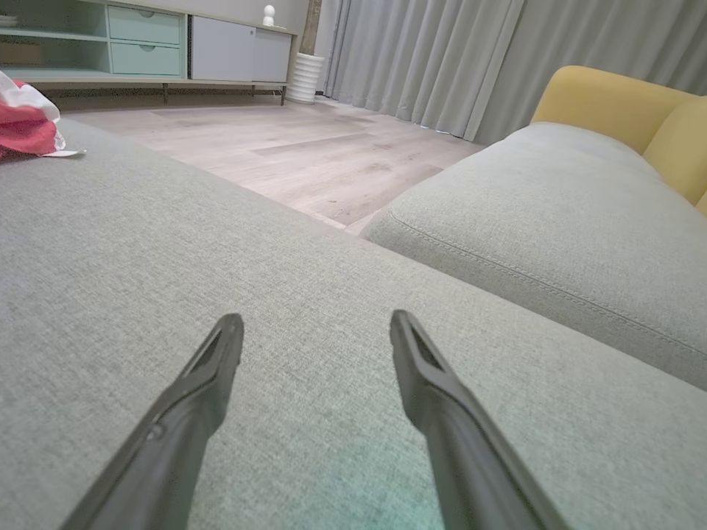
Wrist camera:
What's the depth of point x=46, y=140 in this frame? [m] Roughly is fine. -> around 0.28 metres
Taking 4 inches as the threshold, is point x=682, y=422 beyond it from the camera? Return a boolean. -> true
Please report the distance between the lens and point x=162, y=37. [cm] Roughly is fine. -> around 184 centimetres
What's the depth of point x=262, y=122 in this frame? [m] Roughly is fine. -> around 2.24 metres
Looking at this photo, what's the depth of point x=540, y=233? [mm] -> around 460 millimetres
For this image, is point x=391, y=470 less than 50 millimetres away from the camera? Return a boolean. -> false
